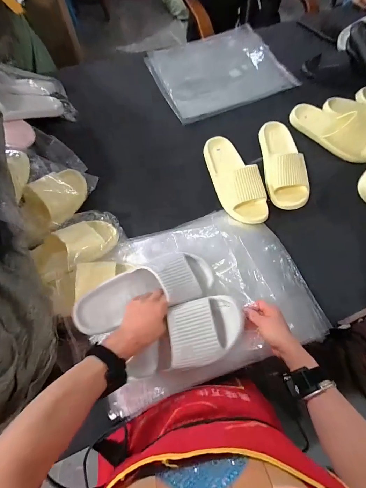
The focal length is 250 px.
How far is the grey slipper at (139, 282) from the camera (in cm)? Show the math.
Edges: (72, 320), (210, 267)
Physical size across the view ≈ 28.7 cm
Size in pixels = √((210 − 72)² + (320 − 267)²) = 148 px
Distance = focal length × physical size / size in pixels = 250 × 28.7 / 148 = 48.5 cm
